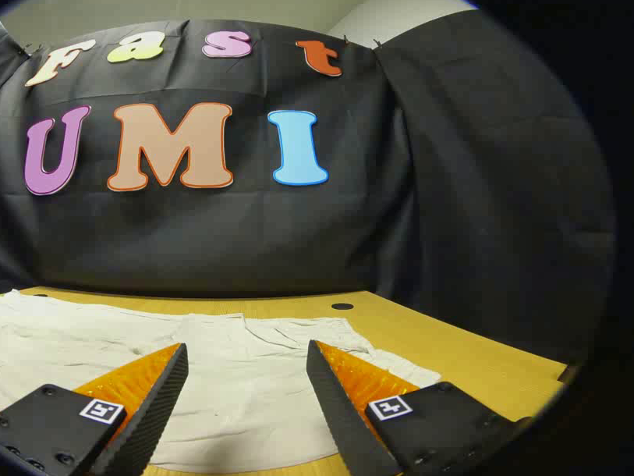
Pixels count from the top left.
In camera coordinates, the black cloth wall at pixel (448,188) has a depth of 67.7 centimetres.
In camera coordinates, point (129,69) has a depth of 48.1 centimetres.
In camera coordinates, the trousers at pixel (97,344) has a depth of 23.7 centimetres.
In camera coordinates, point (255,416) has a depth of 17.2 centimetres.
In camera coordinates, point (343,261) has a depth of 74.6 centimetres.
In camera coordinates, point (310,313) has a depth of 55.9 centimetres.
